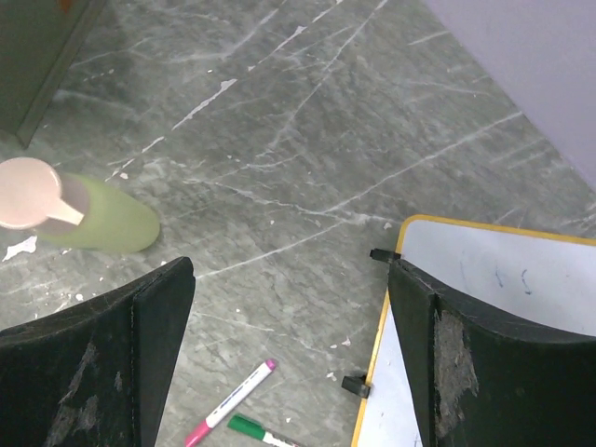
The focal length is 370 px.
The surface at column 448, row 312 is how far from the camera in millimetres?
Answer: About 93mm.
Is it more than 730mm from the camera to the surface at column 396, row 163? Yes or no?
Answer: No.
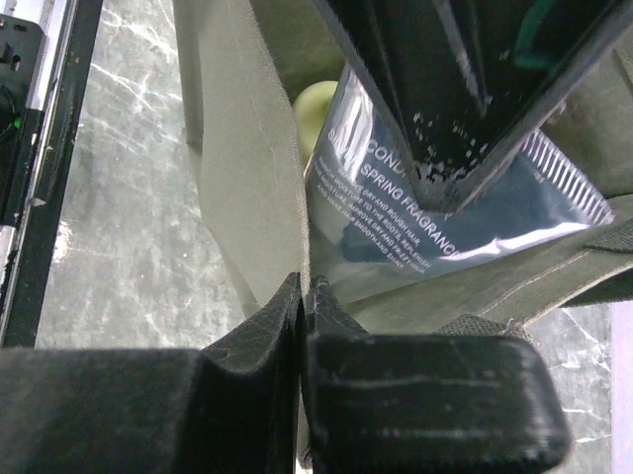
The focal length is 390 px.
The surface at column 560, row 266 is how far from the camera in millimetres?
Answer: About 176mm.
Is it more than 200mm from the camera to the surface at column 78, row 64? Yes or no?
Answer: Yes.
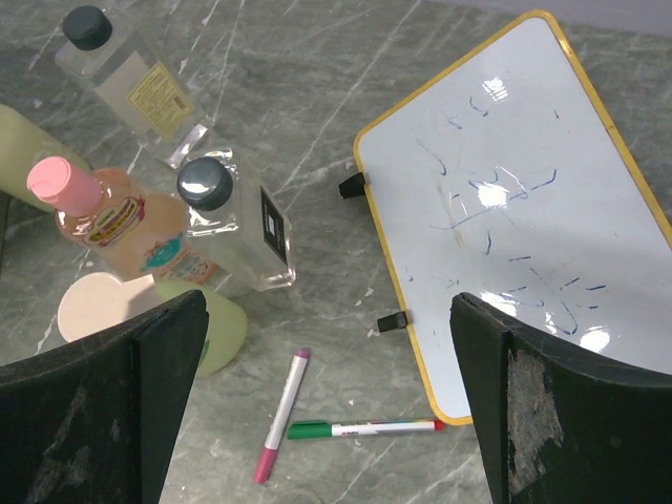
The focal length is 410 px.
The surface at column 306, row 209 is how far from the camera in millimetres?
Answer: About 456mm.
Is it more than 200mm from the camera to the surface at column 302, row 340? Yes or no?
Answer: Yes.
